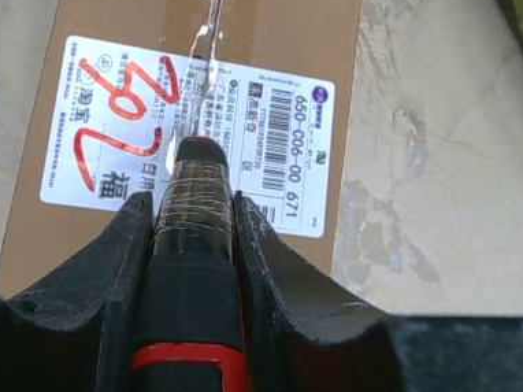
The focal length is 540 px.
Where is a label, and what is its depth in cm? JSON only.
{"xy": [128, 100], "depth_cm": 24.2}
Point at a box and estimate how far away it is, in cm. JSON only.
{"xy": [240, 10], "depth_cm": 25.8}
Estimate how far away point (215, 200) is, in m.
0.132
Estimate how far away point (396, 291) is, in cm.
35.6
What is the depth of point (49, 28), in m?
0.333
